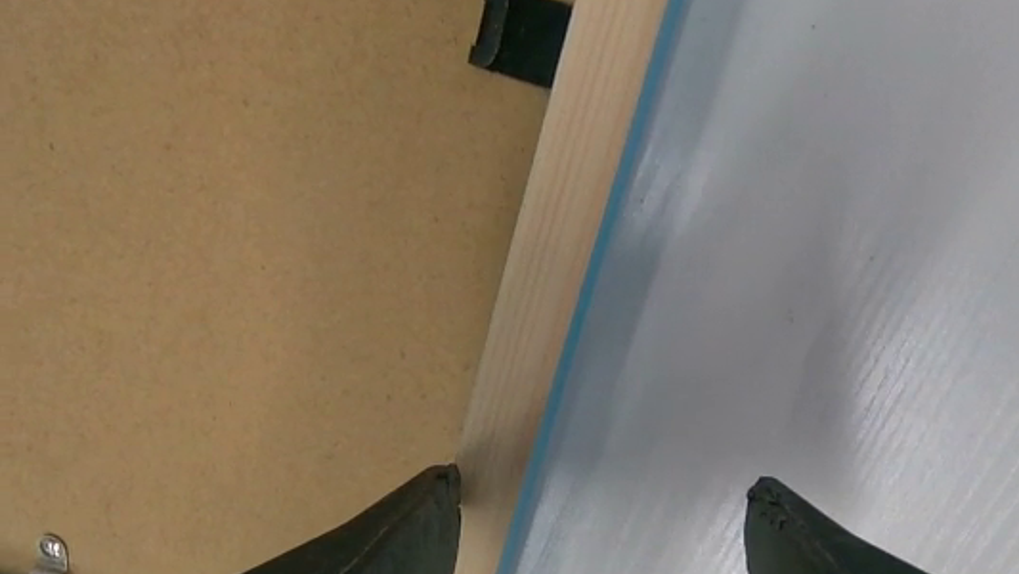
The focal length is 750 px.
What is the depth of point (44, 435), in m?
0.18
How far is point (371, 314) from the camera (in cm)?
15.5
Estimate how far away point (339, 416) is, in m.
0.16
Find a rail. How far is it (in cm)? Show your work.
Position in the image: (572, 190)
Edge pixels: (483, 354), (553, 375)
Apparent size = √((553 − 483)² + (375 − 354)²) = 73 px
Physical size ≈ 1.4 cm
Distance = focal length × physical size / apparent size = 750 × 1.4 / 73 = 14.4 cm
